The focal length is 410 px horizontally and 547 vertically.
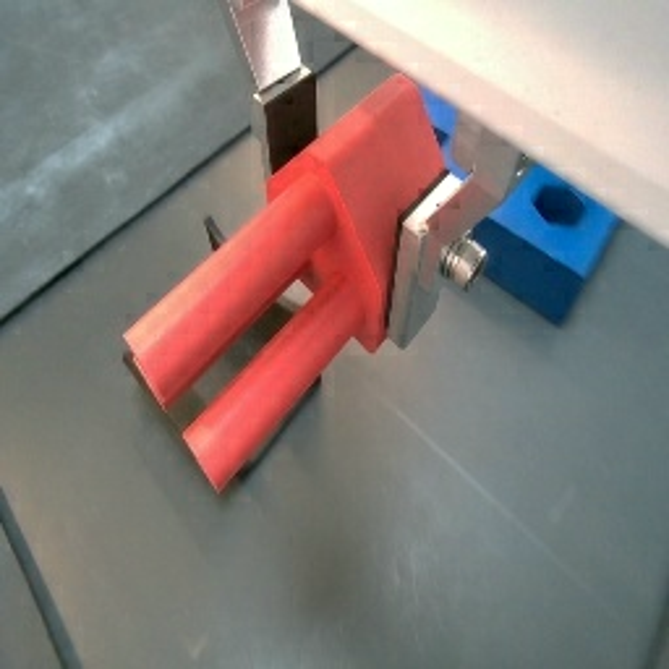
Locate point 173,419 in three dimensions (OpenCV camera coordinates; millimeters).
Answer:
(-112, 46, 297)

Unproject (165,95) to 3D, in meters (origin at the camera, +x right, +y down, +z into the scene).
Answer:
(-0.189, -0.211, 0.475)

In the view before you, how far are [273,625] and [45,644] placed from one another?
144mm

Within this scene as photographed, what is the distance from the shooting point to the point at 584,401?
12.58 inches

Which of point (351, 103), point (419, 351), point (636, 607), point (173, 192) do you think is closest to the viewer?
point (636, 607)

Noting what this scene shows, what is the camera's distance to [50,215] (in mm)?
419

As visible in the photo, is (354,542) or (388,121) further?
(354,542)

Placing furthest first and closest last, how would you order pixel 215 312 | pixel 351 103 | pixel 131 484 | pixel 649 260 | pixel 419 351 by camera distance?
pixel 351 103 > pixel 649 260 > pixel 419 351 > pixel 131 484 > pixel 215 312

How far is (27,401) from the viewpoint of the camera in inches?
14.10

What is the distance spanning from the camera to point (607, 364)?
0.332 m

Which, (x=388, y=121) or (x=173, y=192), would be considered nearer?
(x=388, y=121)

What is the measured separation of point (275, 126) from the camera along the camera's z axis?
142 mm

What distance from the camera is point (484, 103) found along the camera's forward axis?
0.224ft

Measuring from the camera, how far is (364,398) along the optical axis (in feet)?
1.100

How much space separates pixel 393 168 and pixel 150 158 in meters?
0.421

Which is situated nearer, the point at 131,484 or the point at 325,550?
the point at 325,550

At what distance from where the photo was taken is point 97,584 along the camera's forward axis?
0.929ft

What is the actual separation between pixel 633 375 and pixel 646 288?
0.079 m

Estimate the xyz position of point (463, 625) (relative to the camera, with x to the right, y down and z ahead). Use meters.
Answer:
(0.086, 0.138, 0.255)

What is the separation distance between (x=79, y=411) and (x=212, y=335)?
305mm

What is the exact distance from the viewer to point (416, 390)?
33.4 cm

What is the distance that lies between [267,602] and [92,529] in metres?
0.141

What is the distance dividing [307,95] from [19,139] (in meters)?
0.415
